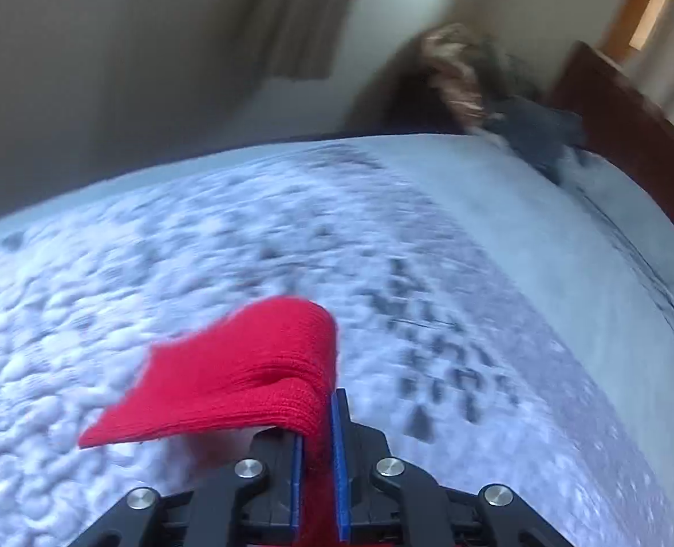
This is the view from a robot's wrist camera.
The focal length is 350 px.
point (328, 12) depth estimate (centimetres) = 67.4
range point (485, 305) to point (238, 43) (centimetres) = 76.2
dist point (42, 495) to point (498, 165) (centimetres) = 98.8
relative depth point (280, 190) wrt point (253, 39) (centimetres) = -29.3
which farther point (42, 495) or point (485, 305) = point (485, 305)
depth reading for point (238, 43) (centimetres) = 67.9
